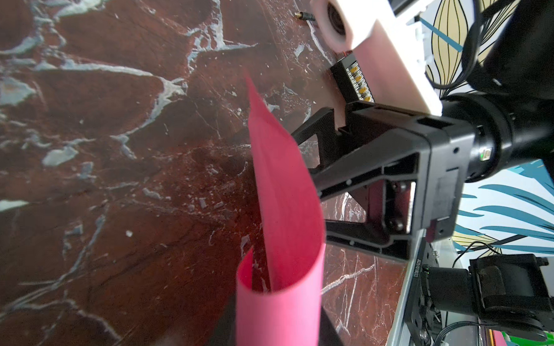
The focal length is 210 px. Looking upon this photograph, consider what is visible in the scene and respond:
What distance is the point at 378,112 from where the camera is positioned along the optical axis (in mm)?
143

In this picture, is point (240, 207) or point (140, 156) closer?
point (140, 156)

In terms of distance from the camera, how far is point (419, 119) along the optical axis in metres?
0.12

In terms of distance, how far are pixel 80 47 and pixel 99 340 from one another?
0.14 metres

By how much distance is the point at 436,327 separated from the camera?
0.34 meters

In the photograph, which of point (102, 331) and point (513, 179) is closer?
point (102, 331)

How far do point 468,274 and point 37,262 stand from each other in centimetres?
48.6

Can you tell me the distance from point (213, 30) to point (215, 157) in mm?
110

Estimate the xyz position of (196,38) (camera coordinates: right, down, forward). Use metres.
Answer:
(-0.065, -0.102, 0.168)

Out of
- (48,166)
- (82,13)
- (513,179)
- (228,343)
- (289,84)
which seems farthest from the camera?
(513,179)

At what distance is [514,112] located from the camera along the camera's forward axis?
0.14 meters

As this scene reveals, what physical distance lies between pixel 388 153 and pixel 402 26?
6.5 centimetres

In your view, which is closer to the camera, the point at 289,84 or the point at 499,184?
the point at 289,84

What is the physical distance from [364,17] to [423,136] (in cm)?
6.3

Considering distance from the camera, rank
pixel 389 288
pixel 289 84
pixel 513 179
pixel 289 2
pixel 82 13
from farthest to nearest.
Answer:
1. pixel 513 179
2. pixel 389 288
3. pixel 289 2
4. pixel 289 84
5. pixel 82 13

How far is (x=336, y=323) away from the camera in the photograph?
8.28 inches

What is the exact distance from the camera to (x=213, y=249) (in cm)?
14.1

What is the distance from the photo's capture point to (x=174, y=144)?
0.14 meters

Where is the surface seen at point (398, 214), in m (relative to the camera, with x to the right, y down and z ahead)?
(0.064, 0.021, 0.112)

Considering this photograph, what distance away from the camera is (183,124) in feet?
0.48

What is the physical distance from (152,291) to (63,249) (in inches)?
1.79

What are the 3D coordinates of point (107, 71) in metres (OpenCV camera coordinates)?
(-0.100, -0.056, 0.120)

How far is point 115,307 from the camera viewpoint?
0.334 ft
